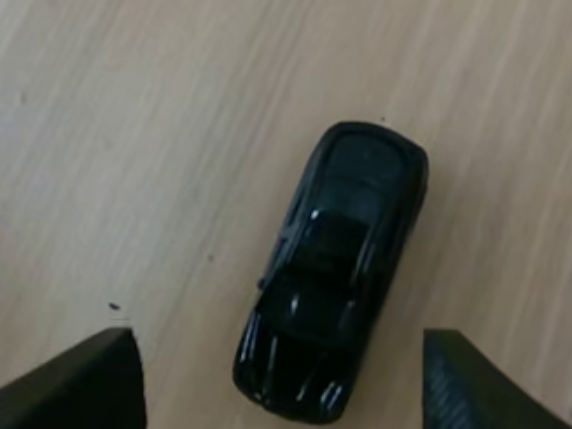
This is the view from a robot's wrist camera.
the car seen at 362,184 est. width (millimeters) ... 27
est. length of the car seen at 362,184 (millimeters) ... 66
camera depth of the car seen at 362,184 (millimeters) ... 148
